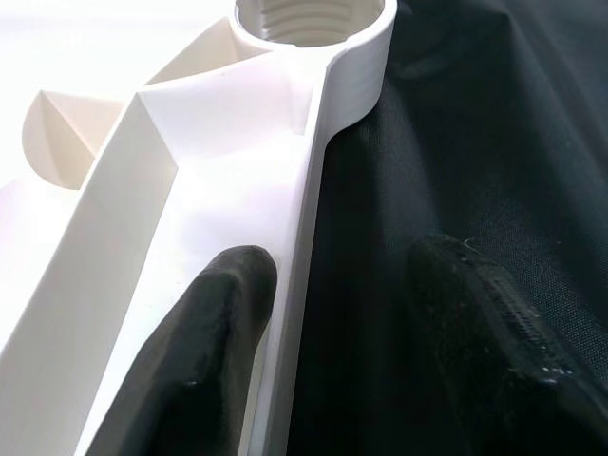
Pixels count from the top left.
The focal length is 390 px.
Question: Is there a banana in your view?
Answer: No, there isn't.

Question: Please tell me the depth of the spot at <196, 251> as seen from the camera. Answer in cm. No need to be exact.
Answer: 14 cm

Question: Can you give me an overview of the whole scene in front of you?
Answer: The left side is filled by a smooth white object with thin walls, recessed compartments and a ring-shaped opening at the top. Dark, slightly wrinkled fabric covers the right side. Your two dark gripper fingers reach in from the bottom, one over the white object and the other over the fabric.

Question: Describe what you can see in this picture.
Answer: A white molded piece with raised walls and a round, ridged opening sits beside dark fabric, with two dark gripper fingers in the foreground.

